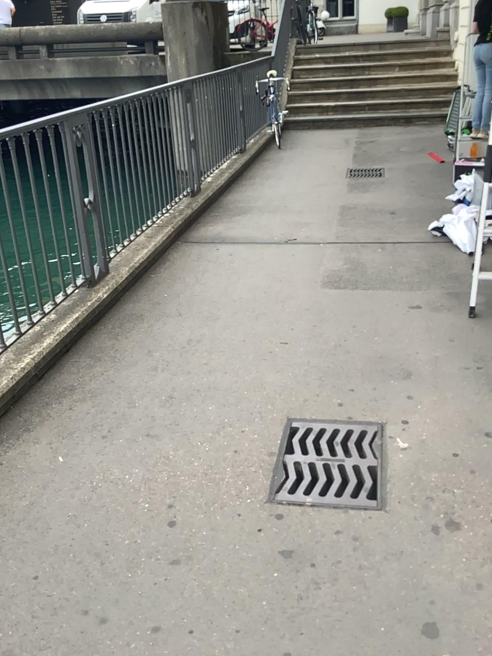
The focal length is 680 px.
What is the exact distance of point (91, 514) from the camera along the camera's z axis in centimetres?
238

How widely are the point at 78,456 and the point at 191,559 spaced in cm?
75

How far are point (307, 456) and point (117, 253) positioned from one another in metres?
2.42

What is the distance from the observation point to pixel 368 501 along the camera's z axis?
2.37 meters

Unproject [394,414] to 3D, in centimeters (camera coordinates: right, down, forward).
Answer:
(62, 36, 286)

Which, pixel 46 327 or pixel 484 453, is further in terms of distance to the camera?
pixel 46 327

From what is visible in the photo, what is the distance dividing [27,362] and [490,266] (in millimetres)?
2680

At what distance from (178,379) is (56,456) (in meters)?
0.73

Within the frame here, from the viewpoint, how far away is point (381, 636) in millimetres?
1848

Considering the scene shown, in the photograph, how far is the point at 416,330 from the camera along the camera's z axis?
3570 mm

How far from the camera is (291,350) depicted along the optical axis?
3.46m

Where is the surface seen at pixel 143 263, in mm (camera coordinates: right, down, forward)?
(-726, -459, 4819)

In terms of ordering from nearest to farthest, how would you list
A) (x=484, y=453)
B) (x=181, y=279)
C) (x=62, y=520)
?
(x=62, y=520) → (x=484, y=453) → (x=181, y=279)

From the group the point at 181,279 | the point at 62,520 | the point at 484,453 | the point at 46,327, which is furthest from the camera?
the point at 181,279

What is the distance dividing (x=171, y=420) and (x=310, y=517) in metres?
0.83

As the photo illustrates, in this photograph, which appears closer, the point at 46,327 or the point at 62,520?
the point at 62,520

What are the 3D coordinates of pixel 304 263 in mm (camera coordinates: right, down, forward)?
(398, -443, 4637)

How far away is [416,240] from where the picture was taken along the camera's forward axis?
492cm

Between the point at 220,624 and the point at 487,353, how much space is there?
77.5 inches

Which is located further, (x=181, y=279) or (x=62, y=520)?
(x=181, y=279)

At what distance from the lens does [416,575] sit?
6.67 ft

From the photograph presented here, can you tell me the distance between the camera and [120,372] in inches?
131

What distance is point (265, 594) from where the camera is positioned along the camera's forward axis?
79.1 inches
